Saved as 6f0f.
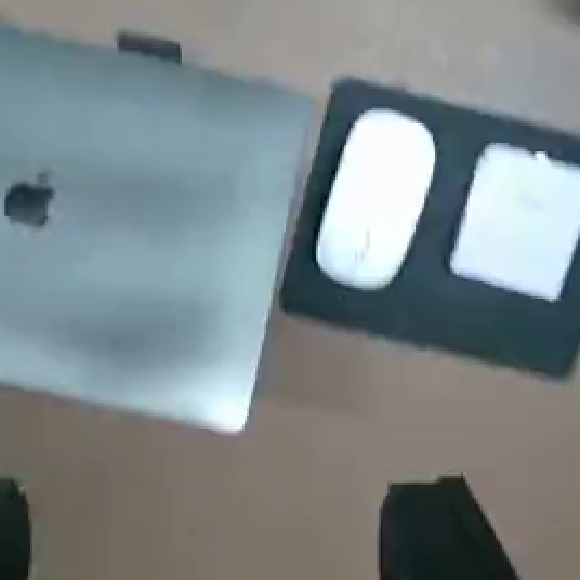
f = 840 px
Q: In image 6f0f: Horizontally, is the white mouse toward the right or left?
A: right
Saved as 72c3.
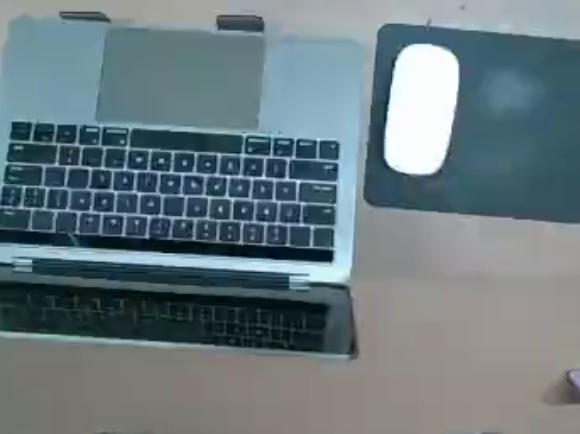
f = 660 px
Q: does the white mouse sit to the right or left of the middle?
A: right
